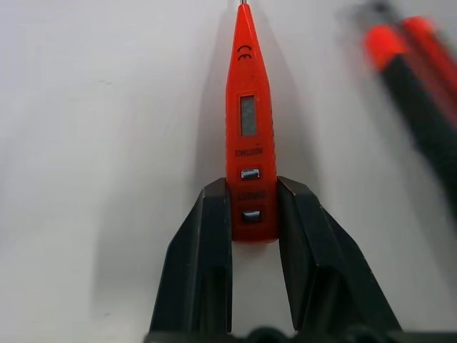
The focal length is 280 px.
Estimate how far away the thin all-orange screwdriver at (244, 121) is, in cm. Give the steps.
True size ~ 1.6 cm
Endpoints: (225, 122), (272, 120)
Apparent size = sqrt((272 - 225)**2 + (122 - 120)**2) = 47 px
Distance from the camera = focal length * true size / apparent size = 280 * 1.6 / 47 = 9.5 cm
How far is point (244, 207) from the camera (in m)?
0.087
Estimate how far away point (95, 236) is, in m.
0.102
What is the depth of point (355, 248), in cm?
6.6
